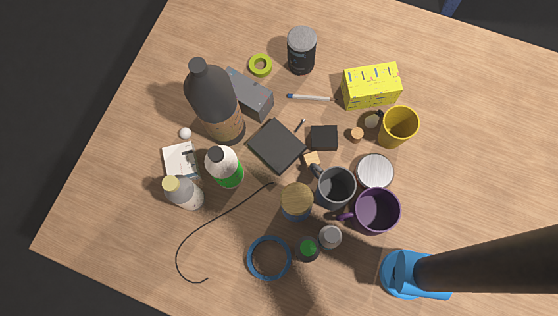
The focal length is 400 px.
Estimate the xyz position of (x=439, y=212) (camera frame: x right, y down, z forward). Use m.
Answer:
(0.354, 0.121, 0.883)

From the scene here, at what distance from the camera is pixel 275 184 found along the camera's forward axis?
91.4 cm

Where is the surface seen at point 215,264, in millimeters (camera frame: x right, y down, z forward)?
(-138, 231, 872)

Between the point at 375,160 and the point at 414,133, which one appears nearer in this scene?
the point at 414,133

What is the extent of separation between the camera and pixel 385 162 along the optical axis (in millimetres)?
882

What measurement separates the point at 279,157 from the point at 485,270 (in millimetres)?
536

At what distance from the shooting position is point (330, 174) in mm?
871

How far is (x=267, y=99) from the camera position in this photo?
2.915ft

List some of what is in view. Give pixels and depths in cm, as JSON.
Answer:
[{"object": "bottle", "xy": [306, 249], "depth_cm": 75.1}, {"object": "bulb", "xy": [373, 119], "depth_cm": 91.6}, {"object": "mug", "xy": [374, 212], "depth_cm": 88.5}]

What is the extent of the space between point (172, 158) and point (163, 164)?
43 mm

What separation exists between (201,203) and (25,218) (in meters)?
1.34

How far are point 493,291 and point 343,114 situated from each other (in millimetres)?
573

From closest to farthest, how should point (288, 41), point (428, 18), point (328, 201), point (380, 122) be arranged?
1. point (328, 201)
2. point (288, 41)
3. point (380, 122)
4. point (428, 18)

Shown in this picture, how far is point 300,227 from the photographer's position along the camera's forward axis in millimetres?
886

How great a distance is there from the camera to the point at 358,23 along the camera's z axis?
40.04 inches

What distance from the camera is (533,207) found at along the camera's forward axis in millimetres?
879

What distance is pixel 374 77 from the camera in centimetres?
89.2

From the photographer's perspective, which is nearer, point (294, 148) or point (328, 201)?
point (328, 201)
